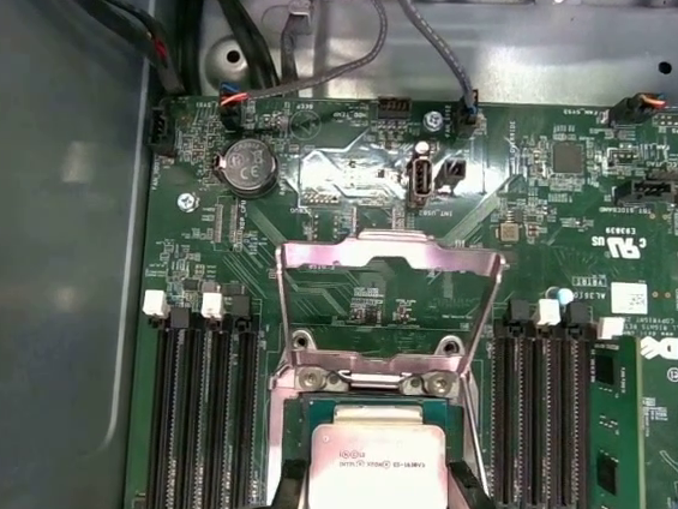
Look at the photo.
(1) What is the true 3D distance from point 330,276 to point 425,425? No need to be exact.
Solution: Close to 0.06m.
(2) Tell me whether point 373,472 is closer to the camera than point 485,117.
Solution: Yes
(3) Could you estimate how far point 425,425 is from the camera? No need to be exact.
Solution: 0.15m from the camera.
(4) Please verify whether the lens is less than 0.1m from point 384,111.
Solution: No
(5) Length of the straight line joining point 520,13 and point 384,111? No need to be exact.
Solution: Roughly 0.08m in a straight line.
